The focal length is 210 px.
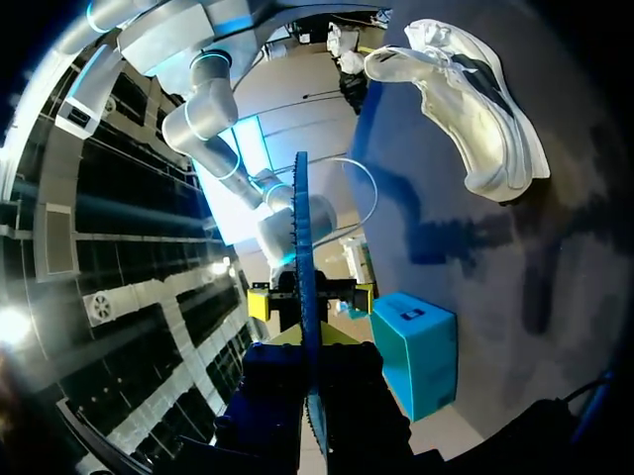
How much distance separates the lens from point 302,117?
2121 mm

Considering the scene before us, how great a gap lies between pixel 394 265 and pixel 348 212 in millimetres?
1627

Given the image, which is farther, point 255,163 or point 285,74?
point 285,74

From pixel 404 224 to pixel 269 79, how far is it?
102.85 inches

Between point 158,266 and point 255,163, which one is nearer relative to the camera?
point 255,163

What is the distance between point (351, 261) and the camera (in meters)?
2.00

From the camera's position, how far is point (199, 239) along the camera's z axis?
4.64 metres

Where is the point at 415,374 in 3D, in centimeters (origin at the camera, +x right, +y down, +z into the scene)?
(23.0, 30.3, 37.0)

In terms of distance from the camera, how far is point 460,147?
179 millimetres

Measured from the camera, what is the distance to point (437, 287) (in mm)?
457

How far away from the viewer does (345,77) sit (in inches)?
71.28

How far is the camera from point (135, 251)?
271.3 cm

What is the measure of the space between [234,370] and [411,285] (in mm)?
5734

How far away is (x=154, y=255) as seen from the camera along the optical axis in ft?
10.41

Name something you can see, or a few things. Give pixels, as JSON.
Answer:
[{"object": "insole", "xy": [493, 153]}]

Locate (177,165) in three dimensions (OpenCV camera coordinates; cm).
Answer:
(-341.5, -190.5, 414.3)

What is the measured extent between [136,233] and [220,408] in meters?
4.27

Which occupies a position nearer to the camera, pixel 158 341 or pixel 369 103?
pixel 369 103
